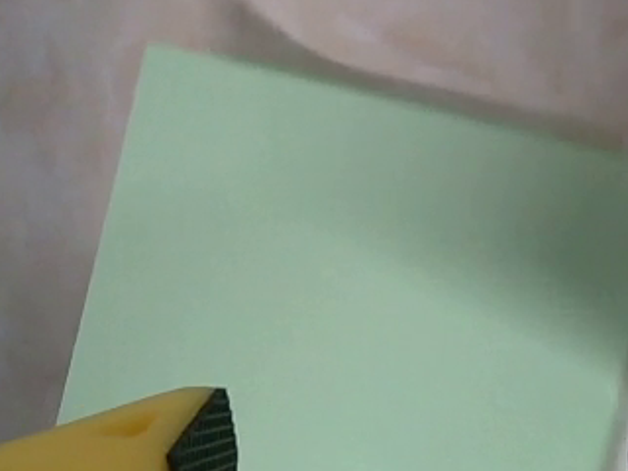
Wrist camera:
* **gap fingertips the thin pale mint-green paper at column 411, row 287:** 4.1 cm
